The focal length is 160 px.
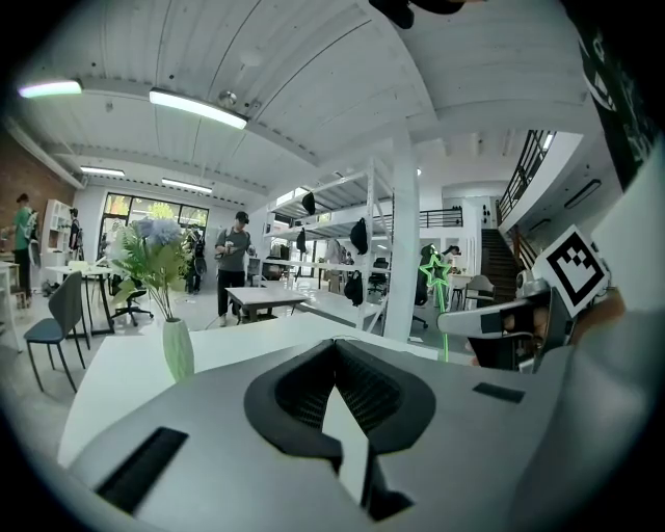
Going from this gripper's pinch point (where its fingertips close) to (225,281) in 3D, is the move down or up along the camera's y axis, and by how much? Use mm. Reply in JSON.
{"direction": "down", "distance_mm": 215}

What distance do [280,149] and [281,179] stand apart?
1771 mm

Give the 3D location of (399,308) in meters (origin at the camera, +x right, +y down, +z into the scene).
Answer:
(0.754, 0.493, 1.687)

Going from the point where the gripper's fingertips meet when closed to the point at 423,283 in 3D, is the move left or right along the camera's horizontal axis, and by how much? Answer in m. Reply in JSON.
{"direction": "right", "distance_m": 1.372}

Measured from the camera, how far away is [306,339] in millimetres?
575

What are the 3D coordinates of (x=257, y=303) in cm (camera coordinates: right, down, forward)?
(-71.0, 36.3, 135.7)

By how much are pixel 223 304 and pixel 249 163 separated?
10.809ft

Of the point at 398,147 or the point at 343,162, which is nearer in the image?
the point at 398,147

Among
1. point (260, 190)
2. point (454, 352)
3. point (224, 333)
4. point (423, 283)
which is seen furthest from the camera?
point (260, 190)

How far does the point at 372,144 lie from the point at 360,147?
230 millimetres

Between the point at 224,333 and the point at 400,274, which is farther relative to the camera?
the point at 400,274

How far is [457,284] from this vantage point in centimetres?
309.1

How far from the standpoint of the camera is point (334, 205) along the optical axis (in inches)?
97.45

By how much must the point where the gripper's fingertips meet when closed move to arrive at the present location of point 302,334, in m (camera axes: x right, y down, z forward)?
(-0.136, 0.235, 0.509)

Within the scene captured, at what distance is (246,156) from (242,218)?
1962 millimetres

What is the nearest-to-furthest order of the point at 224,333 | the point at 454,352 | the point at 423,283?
the point at 224,333
the point at 454,352
the point at 423,283

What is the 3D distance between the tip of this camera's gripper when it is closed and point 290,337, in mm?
548

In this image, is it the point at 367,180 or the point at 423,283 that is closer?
the point at 367,180

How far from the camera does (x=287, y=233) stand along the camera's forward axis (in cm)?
232.3

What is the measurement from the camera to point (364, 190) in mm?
1845

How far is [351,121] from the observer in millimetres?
1945

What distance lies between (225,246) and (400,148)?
2.808 meters

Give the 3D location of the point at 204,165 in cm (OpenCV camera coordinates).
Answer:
(-327.1, -252.1, 291.1)

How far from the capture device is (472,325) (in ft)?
0.438

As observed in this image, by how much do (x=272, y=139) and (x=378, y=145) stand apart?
1.799 metres

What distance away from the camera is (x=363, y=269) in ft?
4.374

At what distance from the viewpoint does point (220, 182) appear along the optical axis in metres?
3.605
